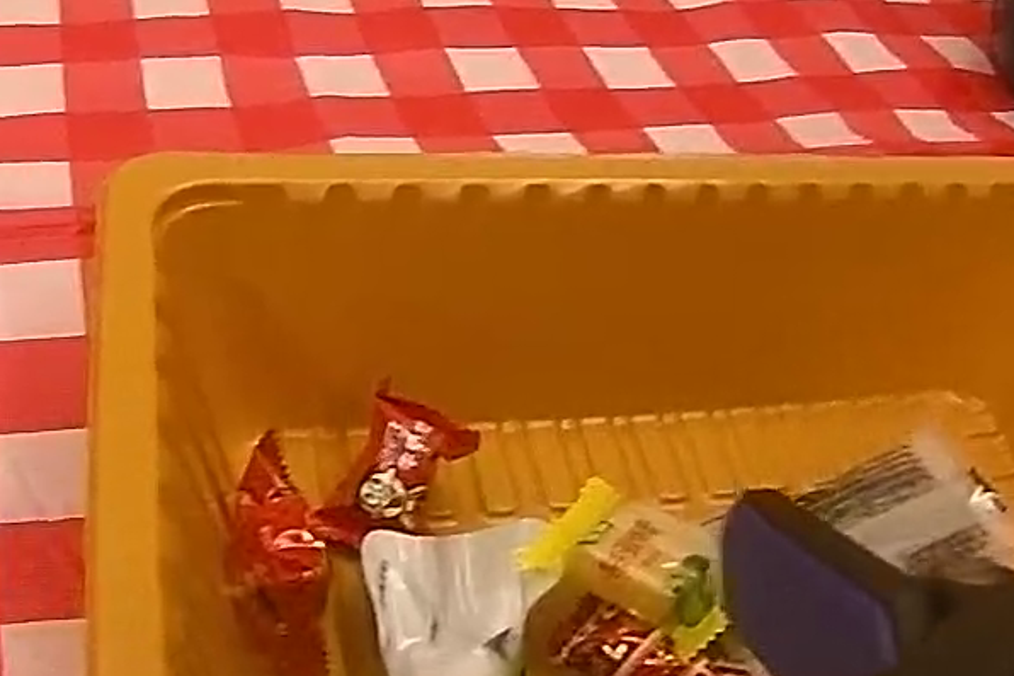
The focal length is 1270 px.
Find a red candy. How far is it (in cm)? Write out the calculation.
Position in the image: (405, 443)
Edge pixels: (370, 530), (432, 409)
Span in pixels = √((432 − 370)² + (530 − 409)²) = 136 px
True span ≈ 3.1 cm
Distance = focal length × true span ÷ span in pixels = 1270 × 3.1 ÷ 136 = 28.9 cm
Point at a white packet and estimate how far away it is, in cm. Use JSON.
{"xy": [453, 596], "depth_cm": 24.7}
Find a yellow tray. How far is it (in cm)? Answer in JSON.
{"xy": [700, 336], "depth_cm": 31.4}
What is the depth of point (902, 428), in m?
0.323
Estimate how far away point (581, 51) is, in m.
0.465
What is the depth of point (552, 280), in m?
0.301
